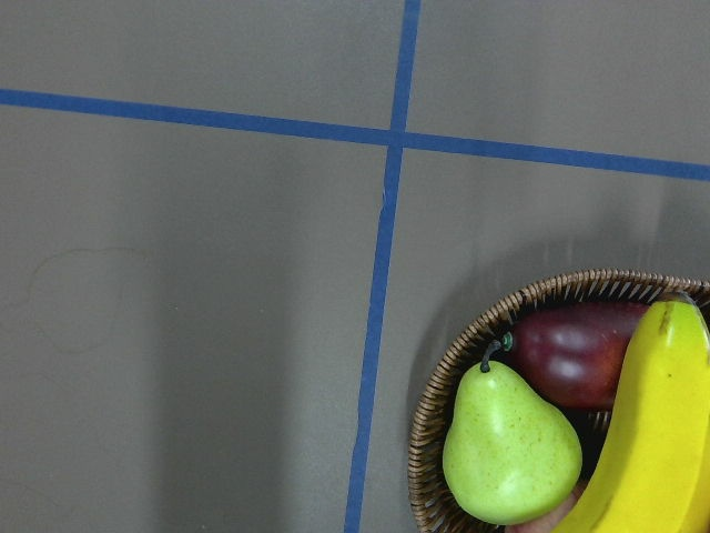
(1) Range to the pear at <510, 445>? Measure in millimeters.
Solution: 266
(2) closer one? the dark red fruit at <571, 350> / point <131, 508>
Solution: dark red fruit at <571, 350>
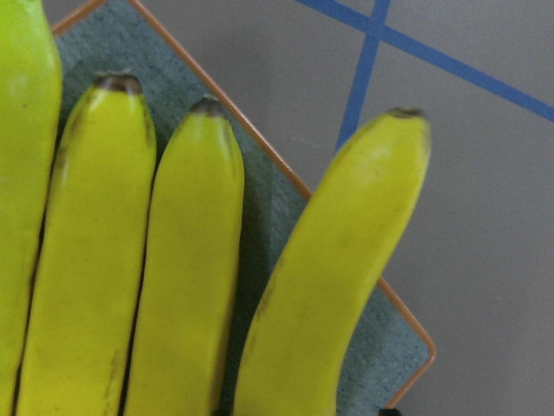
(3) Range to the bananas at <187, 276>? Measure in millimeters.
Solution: 147
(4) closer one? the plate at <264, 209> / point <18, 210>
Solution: point <18, 210>
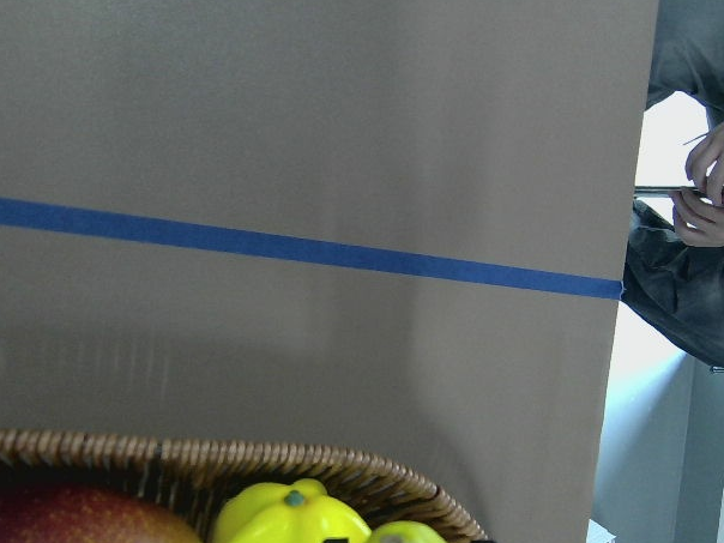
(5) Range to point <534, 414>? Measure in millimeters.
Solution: 283
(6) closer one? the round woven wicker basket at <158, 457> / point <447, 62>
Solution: round woven wicker basket at <158, 457>
